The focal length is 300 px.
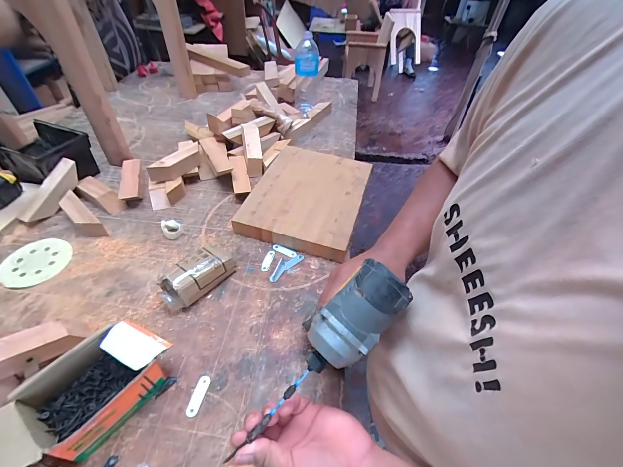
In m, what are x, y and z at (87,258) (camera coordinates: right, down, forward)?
(-0.457, 0.051, 0.612)

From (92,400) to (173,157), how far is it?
1.722ft

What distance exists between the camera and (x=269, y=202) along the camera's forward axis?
68.6 cm

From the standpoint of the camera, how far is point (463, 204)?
251 millimetres

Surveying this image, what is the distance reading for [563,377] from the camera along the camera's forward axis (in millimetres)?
149

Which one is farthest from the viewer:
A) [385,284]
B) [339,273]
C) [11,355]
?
[11,355]

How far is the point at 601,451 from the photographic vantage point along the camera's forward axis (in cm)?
13.0

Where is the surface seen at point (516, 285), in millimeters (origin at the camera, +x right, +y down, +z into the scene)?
(136, 34, 199)

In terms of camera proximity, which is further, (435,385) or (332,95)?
(332,95)

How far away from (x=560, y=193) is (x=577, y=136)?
0.036 metres

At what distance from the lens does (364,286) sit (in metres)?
0.282

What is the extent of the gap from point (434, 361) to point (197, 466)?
1.148 ft

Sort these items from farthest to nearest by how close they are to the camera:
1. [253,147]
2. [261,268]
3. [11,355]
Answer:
[253,147] > [261,268] > [11,355]

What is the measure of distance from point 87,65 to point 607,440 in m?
0.960

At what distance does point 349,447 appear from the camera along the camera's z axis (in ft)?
0.893

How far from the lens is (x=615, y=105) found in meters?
0.172

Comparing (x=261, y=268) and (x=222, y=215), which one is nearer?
(x=261, y=268)

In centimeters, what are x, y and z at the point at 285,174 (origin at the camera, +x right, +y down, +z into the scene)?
(-6.7, -15.0, 76.3)

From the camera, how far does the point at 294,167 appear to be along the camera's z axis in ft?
2.584

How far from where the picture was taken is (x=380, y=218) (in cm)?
197.2

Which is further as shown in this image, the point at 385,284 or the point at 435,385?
the point at 385,284

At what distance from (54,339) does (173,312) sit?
6.44 inches

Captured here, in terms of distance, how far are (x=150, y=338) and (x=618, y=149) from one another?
53.3cm
